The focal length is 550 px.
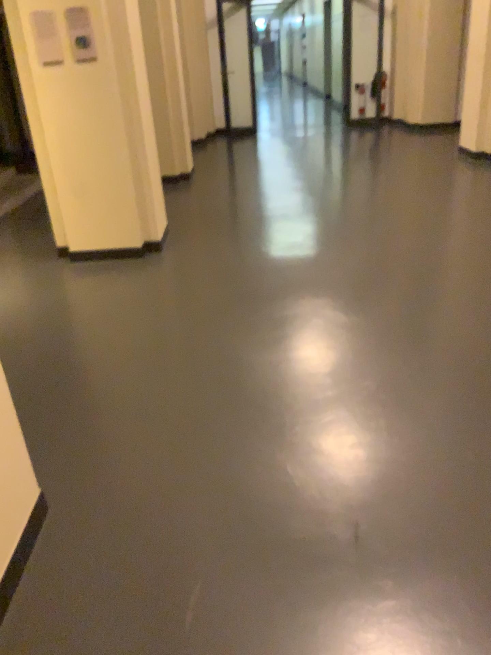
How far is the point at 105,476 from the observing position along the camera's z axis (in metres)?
2.06

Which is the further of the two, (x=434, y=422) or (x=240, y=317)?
(x=240, y=317)

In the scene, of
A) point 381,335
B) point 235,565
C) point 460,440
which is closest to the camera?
point 235,565

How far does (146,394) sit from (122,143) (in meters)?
2.20

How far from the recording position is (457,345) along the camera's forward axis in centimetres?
276

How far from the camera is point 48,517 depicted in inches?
74.6

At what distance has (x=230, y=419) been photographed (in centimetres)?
234

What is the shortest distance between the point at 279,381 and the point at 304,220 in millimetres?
2604

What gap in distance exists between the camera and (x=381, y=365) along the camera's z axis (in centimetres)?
264

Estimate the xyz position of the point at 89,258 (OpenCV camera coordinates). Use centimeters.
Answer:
(-122, -49, 436)

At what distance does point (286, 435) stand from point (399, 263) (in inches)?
80.6

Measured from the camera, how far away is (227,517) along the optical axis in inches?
72.3

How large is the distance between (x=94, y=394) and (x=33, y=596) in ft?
3.51

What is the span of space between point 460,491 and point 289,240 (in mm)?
2885

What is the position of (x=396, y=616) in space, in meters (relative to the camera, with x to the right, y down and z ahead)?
(0.41, 0.80, 1.49)

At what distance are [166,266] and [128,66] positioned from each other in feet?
4.62

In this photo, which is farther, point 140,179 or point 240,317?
point 140,179

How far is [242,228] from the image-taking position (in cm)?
480

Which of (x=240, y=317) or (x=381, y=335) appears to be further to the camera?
(x=240, y=317)

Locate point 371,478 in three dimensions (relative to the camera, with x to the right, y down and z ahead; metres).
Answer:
(0.45, 0.56, 1.96)

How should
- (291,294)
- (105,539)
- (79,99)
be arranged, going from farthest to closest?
(79,99), (291,294), (105,539)

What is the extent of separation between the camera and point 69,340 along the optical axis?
10.1 ft

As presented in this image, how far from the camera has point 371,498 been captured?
6.13 feet
